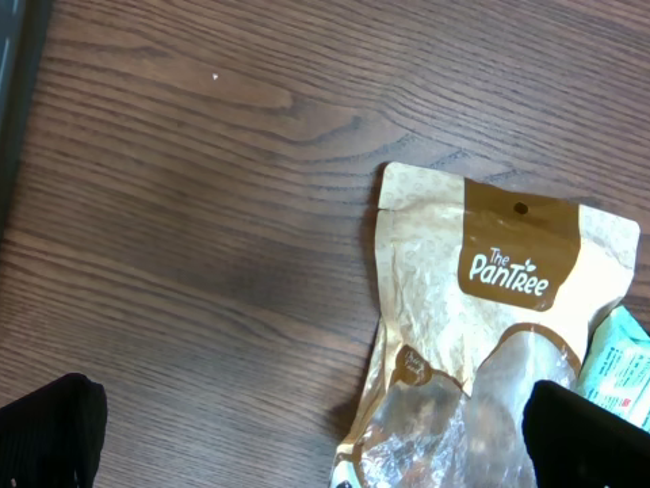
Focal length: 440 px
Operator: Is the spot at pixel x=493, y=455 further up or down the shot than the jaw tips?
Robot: Down.
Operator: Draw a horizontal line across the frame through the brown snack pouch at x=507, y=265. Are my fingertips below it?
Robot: Yes.
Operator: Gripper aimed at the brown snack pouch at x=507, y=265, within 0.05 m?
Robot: No.
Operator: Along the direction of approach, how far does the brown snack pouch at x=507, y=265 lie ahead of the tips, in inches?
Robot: 5 in.
